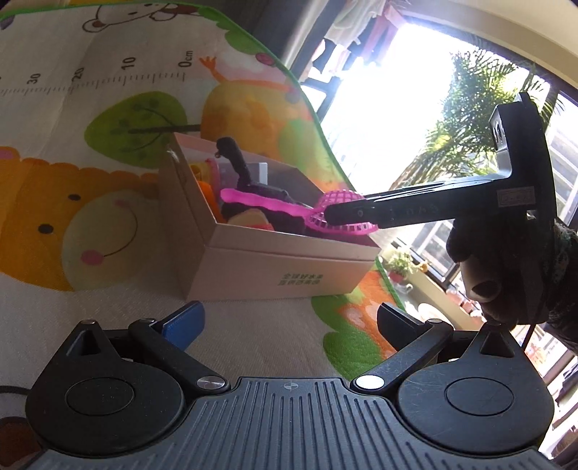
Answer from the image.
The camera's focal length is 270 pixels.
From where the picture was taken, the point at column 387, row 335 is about 12.2 centimeters away.
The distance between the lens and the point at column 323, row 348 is 21.6 centimeters.
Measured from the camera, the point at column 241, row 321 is 19.7 centimeters away.
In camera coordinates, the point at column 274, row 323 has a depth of 21.4 centimeters.
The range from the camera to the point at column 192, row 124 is 36.4 centimeters.
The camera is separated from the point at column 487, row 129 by 141.5 centimeters.
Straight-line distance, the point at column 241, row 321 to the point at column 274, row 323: 3.0 centimeters.
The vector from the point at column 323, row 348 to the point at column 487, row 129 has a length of 202.2 centimeters.
